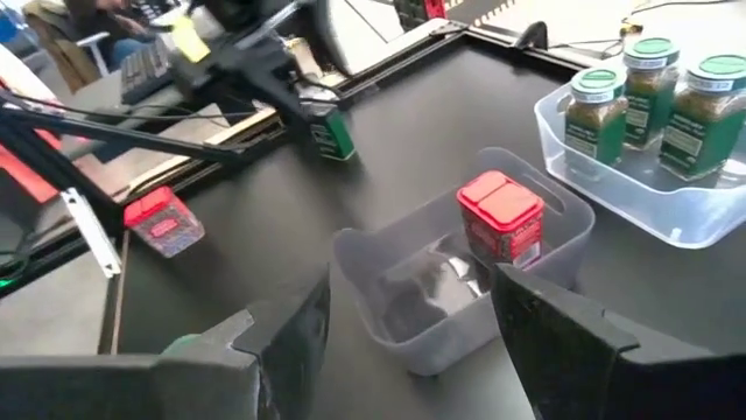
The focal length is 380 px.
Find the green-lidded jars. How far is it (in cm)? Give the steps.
Position in the image: (647, 104)
Opposite edges: (651, 36), (651, 145)
Size in pixels = 145 - 36 = 109 px
True size ~ 11.1 cm
Depth = focal length * true size / size in pixels = 380 * 11.1 / 109 = 38.7 cm
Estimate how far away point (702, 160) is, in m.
0.354
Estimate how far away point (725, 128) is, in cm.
33.1
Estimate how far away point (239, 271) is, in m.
0.510
